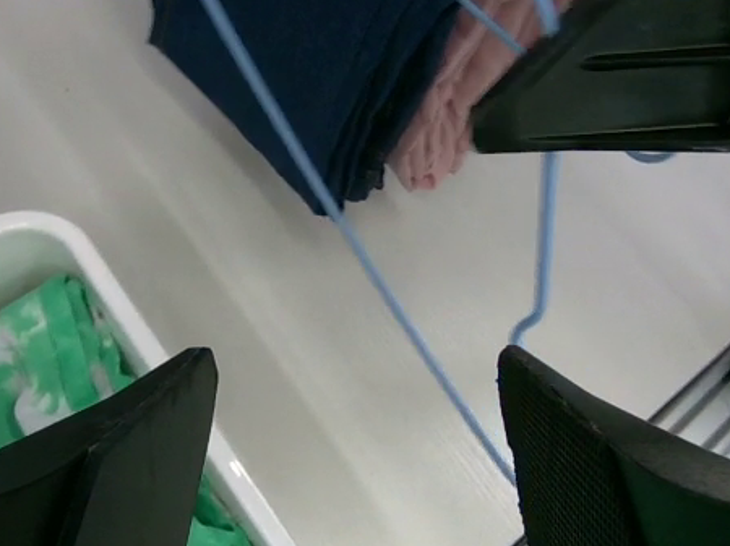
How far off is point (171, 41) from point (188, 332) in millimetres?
229

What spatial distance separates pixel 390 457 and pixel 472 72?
1.000 ft

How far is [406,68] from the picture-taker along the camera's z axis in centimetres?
34.4

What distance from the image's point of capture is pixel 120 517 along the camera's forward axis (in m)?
0.092

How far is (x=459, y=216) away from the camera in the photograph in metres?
0.603

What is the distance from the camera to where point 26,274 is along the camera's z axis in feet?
1.236

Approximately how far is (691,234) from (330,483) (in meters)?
0.444

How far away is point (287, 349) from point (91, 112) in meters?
0.275

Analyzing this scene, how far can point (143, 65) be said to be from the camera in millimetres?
583

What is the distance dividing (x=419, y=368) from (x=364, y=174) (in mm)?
190

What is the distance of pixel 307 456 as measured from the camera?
0.502 meters

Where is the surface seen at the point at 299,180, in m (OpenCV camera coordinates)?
(-0.048, -0.068, 0.465)

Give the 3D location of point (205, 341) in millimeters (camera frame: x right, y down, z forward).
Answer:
(-131, 56, 514)

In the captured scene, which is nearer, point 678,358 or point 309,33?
point 309,33

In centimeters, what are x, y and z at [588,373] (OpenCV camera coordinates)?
(20.2, 9.1, 57.9)

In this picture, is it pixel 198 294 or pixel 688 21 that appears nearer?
pixel 688 21

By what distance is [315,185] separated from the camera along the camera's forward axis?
0.441 meters

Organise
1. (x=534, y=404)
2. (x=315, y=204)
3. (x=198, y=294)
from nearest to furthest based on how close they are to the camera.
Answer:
(x=534, y=404) → (x=315, y=204) → (x=198, y=294)

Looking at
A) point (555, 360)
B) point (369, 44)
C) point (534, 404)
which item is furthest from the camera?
point (555, 360)

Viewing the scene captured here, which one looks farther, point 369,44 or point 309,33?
point 309,33

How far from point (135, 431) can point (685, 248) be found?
65.8cm

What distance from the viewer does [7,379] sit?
36.3 cm

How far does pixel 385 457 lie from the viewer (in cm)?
51.5
